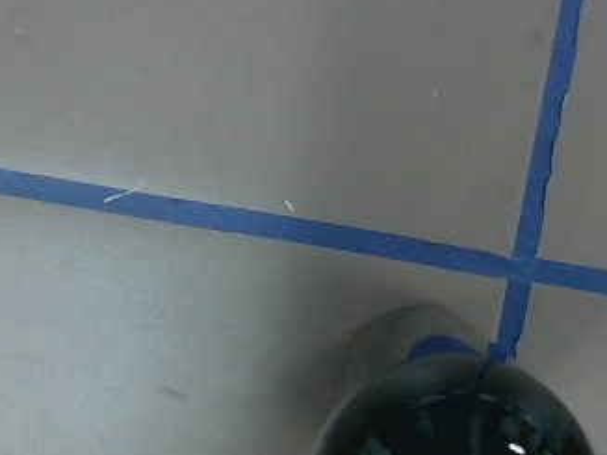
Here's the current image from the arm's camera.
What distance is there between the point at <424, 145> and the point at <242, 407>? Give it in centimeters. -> Just about 13.0 cm.
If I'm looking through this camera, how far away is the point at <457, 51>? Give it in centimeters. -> The depth is 34.4 cm.
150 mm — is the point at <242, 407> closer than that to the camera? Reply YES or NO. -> NO.
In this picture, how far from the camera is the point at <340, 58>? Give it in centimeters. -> About 34.7 cm.
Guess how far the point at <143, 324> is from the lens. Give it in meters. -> I'd estimate 0.356 m.
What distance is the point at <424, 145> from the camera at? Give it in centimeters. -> I'd estimate 34.6 cm.
